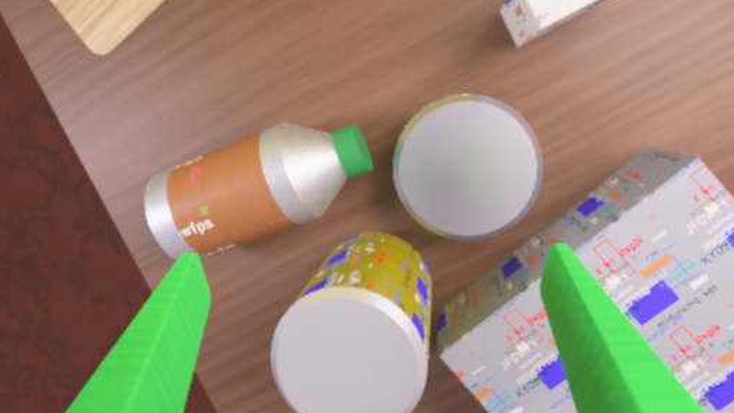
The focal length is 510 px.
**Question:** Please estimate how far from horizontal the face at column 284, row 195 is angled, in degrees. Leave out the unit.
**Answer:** 18

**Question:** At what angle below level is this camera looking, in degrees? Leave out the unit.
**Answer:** 76

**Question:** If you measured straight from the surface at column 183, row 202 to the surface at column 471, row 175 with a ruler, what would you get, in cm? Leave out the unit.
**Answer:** 16

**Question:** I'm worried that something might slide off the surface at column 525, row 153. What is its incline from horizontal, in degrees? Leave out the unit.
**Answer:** 0

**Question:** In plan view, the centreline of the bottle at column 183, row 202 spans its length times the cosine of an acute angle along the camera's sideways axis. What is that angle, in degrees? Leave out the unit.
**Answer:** 21

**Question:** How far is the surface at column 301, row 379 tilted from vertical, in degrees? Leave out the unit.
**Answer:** 90

